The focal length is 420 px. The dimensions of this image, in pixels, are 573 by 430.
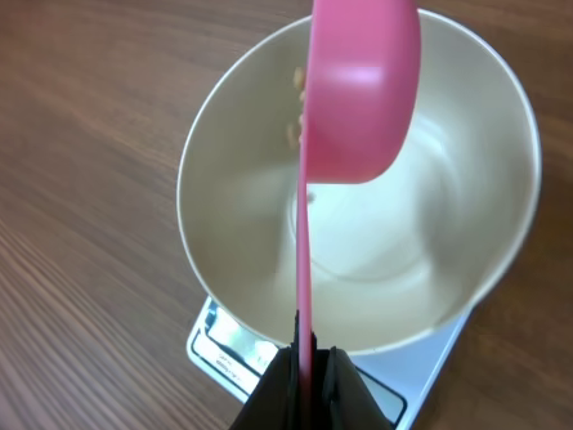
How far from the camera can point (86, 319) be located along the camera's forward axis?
354 mm

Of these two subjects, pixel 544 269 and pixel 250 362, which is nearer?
pixel 544 269

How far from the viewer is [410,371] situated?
8.91 inches

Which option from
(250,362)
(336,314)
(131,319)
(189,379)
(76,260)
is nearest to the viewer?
(336,314)

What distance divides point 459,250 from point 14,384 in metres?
0.377

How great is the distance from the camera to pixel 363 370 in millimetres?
237

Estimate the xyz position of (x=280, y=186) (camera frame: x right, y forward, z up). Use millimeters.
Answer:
(-3, 265, 18)

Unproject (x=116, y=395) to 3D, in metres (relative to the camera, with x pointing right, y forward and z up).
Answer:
(-0.128, 0.324, -0.138)

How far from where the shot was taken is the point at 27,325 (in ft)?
1.239

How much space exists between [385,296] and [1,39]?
0.551m

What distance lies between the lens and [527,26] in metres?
0.271

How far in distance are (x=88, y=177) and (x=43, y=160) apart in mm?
69

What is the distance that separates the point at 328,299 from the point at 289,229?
53 mm

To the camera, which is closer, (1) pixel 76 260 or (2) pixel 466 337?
(2) pixel 466 337

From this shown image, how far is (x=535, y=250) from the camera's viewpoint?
0.236 meters

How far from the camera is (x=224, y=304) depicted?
7.60 inches

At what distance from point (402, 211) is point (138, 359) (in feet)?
0.753

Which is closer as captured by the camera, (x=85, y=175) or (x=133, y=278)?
(x=133, y=278)

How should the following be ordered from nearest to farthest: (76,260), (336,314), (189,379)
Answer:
(336,314) < (189,379) < (76,260)

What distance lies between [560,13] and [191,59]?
0.966ft

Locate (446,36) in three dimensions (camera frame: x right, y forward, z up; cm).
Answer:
(7.3, 18.4, 8.1)

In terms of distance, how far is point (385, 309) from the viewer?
0.700 feet

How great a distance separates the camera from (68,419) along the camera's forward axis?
33.5cm
